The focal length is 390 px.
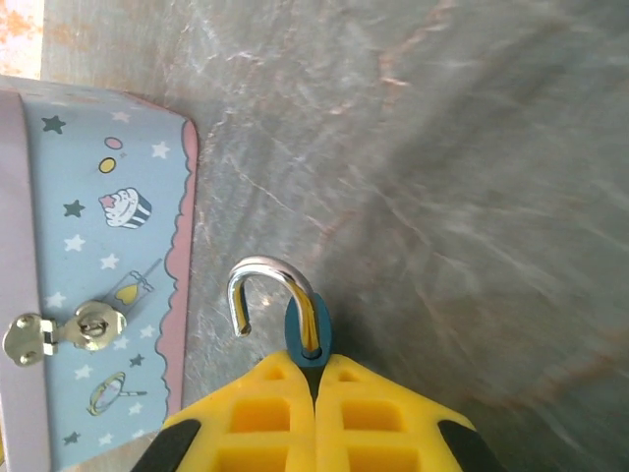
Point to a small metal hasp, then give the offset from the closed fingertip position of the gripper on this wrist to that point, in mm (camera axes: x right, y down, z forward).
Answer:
[74,328], offset (-97, 3, 58)

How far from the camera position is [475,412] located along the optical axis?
79 mm

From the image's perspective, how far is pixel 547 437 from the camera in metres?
0.07

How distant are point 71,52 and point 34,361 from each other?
30.4 centimetres

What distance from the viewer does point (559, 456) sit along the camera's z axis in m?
0.07

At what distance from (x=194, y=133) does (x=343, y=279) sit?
0.10 metres

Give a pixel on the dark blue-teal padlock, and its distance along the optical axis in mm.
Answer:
(309,336), 89 mm

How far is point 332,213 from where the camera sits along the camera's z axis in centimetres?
10.5

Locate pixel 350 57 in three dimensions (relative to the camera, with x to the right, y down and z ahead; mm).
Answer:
(8, -43, 95)

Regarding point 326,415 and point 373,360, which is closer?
point 326,415

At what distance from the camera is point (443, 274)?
3.19 inches

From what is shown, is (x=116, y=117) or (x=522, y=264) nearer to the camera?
(x=522, y=264)

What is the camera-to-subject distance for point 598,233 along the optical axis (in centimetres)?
6.0

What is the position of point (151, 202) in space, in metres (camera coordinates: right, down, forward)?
(-0.068, -0.013, 0.156)

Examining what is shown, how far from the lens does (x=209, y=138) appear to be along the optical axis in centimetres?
15.4

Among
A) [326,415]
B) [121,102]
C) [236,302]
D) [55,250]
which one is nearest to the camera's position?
[326,415]

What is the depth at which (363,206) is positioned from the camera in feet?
0.32

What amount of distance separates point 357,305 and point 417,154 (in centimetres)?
4.2
